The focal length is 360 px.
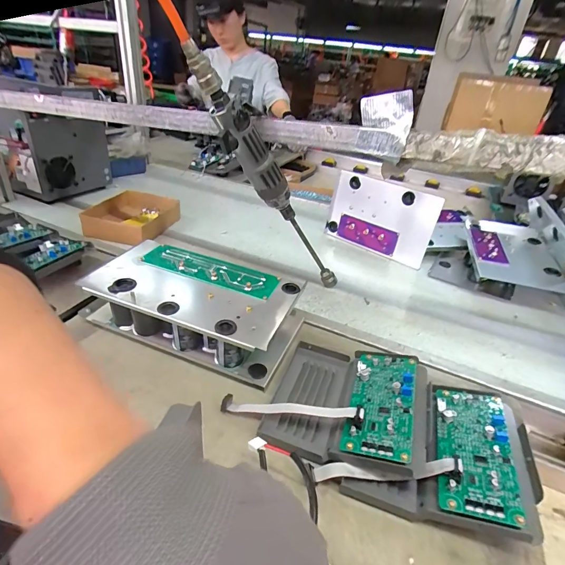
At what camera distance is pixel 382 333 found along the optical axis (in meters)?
0.545

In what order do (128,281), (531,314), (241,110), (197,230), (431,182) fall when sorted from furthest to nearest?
(431,182) → (197,230) → (531,314) → (128,281) → (241,110)

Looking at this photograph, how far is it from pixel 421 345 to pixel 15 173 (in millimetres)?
931

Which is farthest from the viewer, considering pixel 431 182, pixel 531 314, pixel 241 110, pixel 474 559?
pixel 431 182

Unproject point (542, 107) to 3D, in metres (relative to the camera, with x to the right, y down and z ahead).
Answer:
(1.308, -0.881, 1.786)

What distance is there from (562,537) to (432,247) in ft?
1.677

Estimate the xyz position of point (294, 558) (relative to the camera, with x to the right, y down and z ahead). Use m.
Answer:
(0.004, 0.098, 0.126)

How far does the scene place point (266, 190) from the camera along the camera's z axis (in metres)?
0.456

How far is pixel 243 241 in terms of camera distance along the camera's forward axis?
783mm

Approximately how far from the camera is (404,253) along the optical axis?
74.0 cm

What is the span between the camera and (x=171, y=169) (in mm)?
1072

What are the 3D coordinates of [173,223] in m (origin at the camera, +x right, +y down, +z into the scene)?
(-0.235, -0.127, 0.767)

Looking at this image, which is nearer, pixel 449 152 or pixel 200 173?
pixel 449 152

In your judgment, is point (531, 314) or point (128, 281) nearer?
point (128, 281)

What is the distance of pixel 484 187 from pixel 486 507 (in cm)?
134.1

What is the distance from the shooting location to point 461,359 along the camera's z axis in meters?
0.513

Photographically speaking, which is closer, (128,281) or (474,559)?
(474,559)

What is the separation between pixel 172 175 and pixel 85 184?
0.263 meters

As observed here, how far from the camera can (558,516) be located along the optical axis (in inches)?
16.35

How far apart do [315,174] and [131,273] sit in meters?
1.129

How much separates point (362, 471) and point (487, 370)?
0.269m

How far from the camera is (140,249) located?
1.813 feet

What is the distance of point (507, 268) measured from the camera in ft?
2.145
